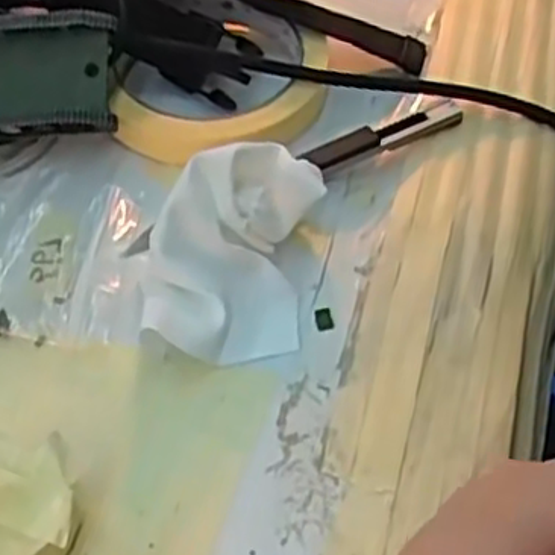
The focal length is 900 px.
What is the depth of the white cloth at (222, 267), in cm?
30.9
